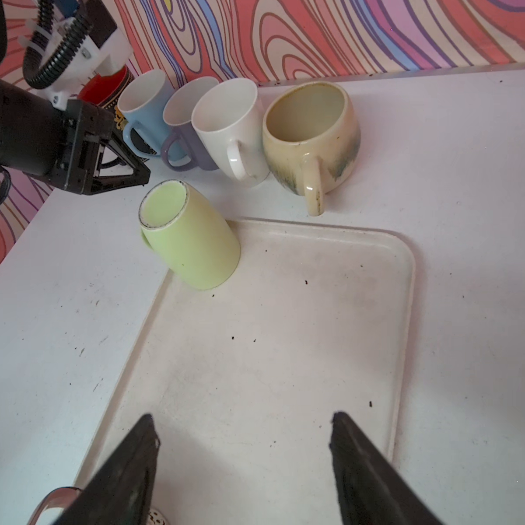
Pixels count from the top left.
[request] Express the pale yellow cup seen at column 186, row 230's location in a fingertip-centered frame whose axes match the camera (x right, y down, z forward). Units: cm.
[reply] [-4.8, -7.8, 18.4]
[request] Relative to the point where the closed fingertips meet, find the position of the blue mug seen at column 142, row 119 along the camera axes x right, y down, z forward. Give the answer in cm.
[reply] [-13.3, -23.8, 32.0]
